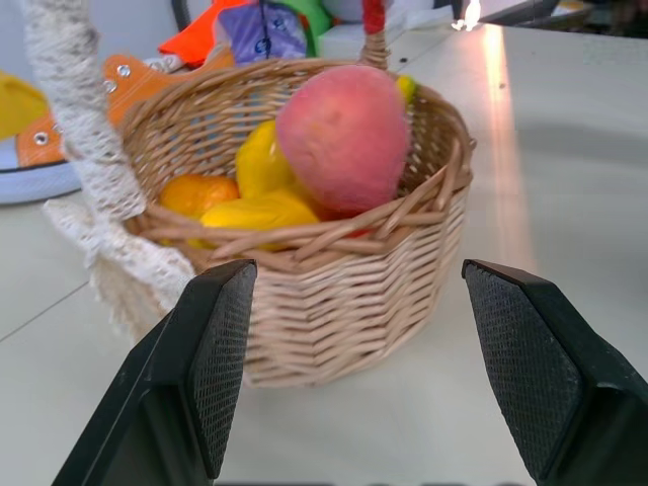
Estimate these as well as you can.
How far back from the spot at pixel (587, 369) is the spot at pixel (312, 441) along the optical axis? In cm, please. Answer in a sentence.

My estimate is 12.2 centimetres.

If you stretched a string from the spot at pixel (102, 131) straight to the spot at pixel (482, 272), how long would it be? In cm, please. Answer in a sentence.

The distance is about 12.7 centimetres.

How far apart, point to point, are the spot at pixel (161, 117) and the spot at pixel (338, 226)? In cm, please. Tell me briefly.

Best guess: 16.2 centimetres.

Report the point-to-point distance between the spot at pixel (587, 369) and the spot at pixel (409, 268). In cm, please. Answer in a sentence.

That's roughly 11.8 centimetres.

